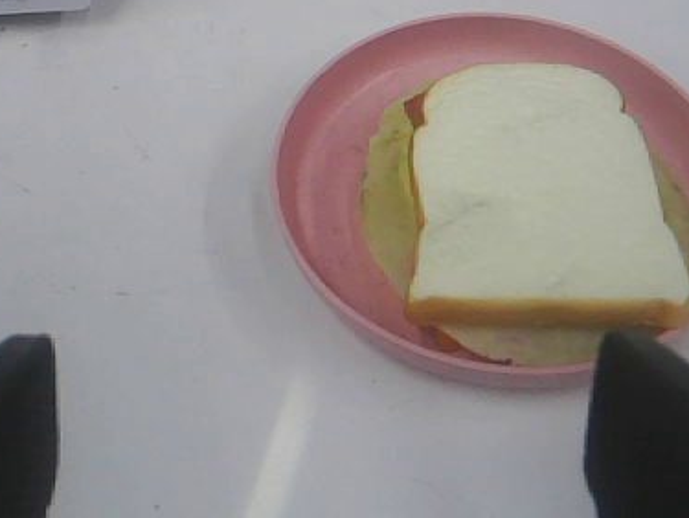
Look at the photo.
<question>Tell me the distance between the camera and the round pink plate @ (320, 151). Report lengths in inches. Round it.</question>
<answer>The distance between the lens and the round pink plate @ (320, 151) is 18 inches.</answer>
<question>I'd like to know the distance between point (636, 127) and the round pink plate @ (320, 151). Report lengths in inches. Round it.</question>
<answer>The actual distance between point (636, 127) and the round pink plate @ (320, 151) is close to 6 inches.</answer>
<question>Check: point (384, 79) nearer than 8 inches to camera?</question>
<answer>No.</answer>
<question>What's the straight distance from point (384, 79) over to point (384, 390) (inches)? Round it.</question>
<answer>The straight-line distance between point (384, 79) and point (384, 390) is 7 inches.</answer>
<question>Length of the straight line joining point (530, 254) and point (118, 22) (inches)? Round it.</question>
<answer>The distance from point (530, 254) to point (118, 22) is 11 inches.</answer>
<question>I'd like to know the distance between point (666, 471) and point (248, 480). Report lengths in inches. Round it.</question>
<answer>The distance of point (666, 471) from point (248, 480) is about 11 inches.</answer>
<question>What's the z-distance of point (530, 254) from the camera (inches)? Round it.</question>
<answer>Point (530, 254) appears at a camera distance of 14 inches.</answer>
<question>point (248, 480) further than 30 inches from cam</question>
<answer>No.</answer>
